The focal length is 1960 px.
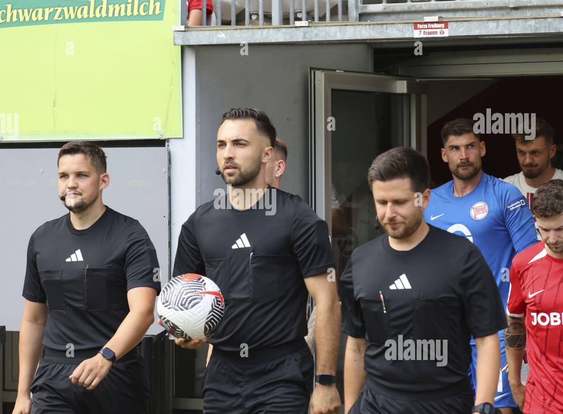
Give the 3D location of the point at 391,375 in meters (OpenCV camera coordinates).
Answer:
(0.49, 0.75, 8.65)

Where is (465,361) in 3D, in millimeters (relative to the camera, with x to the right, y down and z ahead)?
(813, 683, 8666)

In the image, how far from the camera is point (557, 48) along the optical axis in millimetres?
16185

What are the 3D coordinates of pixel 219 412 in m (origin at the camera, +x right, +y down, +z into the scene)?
(-0.31, 1.02, 9.66)

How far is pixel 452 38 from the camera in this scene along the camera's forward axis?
1315 cm

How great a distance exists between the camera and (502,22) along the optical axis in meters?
12.8

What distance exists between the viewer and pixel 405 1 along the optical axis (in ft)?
53.8

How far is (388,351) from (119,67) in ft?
20.1

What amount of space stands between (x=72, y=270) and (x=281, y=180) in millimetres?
4309

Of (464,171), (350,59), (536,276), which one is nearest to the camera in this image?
(536,276)

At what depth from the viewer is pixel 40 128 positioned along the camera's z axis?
47.9 ft

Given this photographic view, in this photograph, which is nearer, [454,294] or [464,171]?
[454,294]

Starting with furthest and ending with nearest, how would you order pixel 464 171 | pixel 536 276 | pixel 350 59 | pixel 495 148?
pixel 495 148 → pixel 350 59 → pixel 464 171 → pixel 536 276

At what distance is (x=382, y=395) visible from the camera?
872cm

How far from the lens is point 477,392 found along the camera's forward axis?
8.38 meters

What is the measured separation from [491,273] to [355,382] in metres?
1.03

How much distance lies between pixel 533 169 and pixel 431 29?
1.67 meters

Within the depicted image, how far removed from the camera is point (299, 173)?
14915mm

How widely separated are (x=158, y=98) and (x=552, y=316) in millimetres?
4660

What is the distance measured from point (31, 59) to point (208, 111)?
4.87 feet

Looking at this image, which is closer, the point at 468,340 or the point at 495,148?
the point at 468,340

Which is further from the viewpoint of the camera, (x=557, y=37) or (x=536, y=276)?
(x=557, y=37)

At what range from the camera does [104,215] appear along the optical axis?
432 inches
